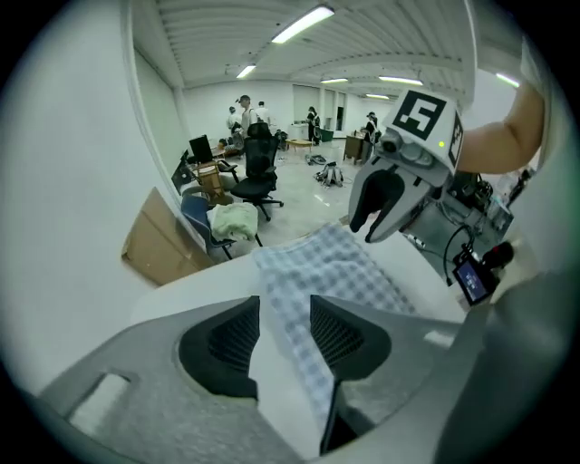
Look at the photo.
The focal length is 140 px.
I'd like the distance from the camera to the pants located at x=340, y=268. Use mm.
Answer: Around 221 millimeters.
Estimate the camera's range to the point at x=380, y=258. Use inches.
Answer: Around 9.2 inches.
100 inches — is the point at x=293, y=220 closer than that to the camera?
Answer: Yes.
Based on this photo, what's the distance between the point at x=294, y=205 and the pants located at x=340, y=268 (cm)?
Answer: Around 206.7 centimeters.
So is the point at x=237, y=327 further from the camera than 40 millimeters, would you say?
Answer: Yes.
